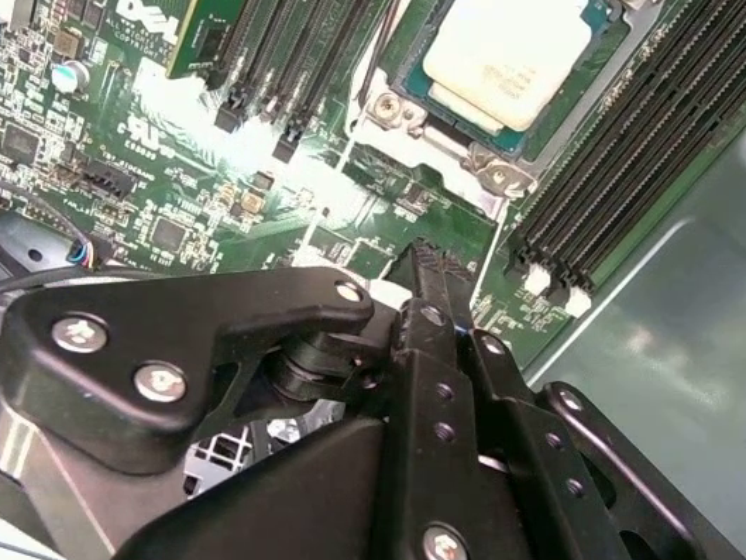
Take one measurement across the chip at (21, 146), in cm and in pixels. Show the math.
Real span ~ 1.2 cm
Opposite edges: (3, 137), (35, 153)
Span in pixels = sqrt((35 - 3)**2 + (153 - 137)**2) = 36 px
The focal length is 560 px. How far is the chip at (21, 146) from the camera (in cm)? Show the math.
Distance = focal length * real span / span in pixels = 560 * 1.2 / 36 = 18.7 cm
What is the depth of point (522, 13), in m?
0.170
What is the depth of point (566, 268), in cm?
21.7
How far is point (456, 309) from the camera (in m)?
0.141
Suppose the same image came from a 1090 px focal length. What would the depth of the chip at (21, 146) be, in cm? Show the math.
Distance = focal length * real span / span in pixels = 1090 * 1.2 / 36 = 36.3 cm
